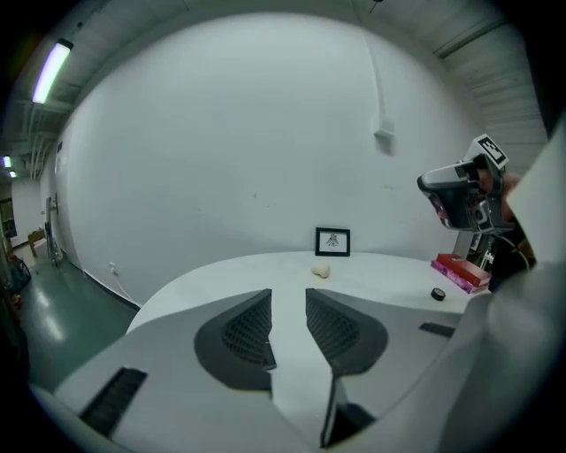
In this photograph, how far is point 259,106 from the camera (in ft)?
1.379

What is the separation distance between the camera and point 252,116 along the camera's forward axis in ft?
1.412

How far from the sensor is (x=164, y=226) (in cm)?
52.2

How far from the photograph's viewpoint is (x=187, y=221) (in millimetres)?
522

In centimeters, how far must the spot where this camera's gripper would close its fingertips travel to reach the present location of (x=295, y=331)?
17.4

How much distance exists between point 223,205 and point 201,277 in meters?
0.294

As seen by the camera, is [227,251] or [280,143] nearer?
[280,143]

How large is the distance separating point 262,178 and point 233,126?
24.8cm

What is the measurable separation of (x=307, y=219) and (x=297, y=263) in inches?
7.06

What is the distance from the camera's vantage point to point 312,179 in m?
0.498

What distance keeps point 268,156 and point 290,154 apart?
0.085m

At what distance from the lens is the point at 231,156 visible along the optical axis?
0.468m

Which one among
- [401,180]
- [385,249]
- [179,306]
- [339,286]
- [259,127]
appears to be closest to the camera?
[179,306]

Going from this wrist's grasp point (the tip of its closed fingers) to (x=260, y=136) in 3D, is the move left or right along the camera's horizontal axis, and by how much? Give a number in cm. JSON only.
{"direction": "left", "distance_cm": 9.9}

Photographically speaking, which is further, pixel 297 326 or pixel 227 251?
pixel 227 251

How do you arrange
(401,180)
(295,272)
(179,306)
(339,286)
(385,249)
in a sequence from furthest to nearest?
(385,249) → (401,180) → (295,272) → (339,286) → (179,306)

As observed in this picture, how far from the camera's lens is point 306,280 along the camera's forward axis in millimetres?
368

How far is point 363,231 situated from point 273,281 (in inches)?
17.80

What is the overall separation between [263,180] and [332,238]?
36.1 cm

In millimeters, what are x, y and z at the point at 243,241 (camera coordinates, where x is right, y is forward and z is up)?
(-171, 547, -64)

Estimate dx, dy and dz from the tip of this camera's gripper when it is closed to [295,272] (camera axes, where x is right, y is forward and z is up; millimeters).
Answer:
(28, 294, -92)

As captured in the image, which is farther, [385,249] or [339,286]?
[385,249]

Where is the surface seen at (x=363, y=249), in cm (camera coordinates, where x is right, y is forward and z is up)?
(37.6, 57.3, -11.4)

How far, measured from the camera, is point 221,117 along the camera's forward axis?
0.424 metres

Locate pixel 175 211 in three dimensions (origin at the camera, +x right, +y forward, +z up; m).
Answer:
(-0.494, 0.508, 0.067)

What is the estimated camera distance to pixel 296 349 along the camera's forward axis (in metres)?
0.175

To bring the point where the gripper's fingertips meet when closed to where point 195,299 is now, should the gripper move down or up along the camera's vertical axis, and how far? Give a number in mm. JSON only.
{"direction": "down", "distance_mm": 115}
